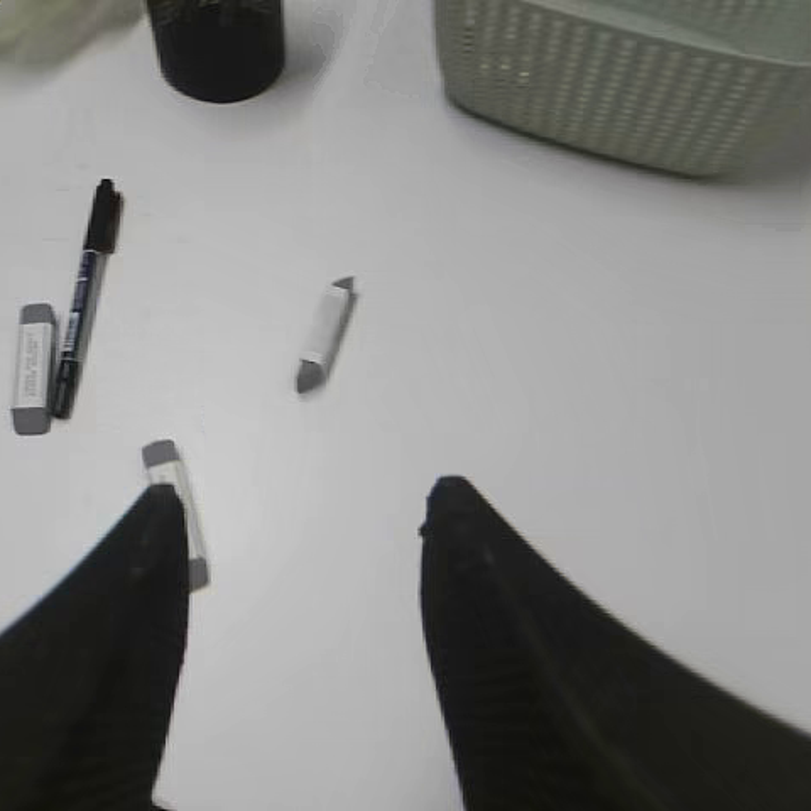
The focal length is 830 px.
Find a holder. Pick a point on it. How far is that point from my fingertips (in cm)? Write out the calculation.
Where the fingertips would meet: at (308, 548), depth ≈ 12.1 cm
Holder: at (213, 41), depth ≈ 43.5 cm
Ahead = object depth - fingertip depth = 43.5 - 12.1 = 31.4 cm
Right of the fingertips ≈ -5.3 cm
Down from the fingertips ≈ -19.9 cm
Total distance = sqrt(ahead^2 + right^2 + down^2) = sqrt(31.4^2 + (-5.3)^2 + (-19.9)^2) = 37.6 cm
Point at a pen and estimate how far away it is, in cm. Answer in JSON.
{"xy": [85, 296], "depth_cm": 39.2}
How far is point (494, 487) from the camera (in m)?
0.355
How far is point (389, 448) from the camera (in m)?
0.363
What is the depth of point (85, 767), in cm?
7.0
